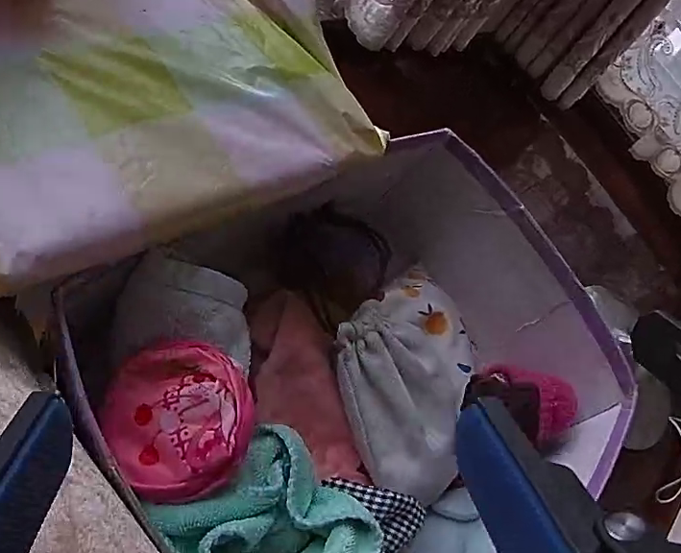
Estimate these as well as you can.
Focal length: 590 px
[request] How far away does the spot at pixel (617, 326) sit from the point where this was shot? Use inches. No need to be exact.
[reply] 55 in
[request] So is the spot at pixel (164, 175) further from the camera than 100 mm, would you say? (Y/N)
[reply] Y
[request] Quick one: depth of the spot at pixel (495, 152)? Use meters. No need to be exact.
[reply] 1.68 m
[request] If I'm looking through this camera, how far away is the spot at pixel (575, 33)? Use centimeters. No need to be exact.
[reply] 158 cm
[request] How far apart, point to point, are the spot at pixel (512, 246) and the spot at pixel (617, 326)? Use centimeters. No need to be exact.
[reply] 114 cm
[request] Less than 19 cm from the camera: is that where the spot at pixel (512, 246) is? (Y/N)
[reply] N
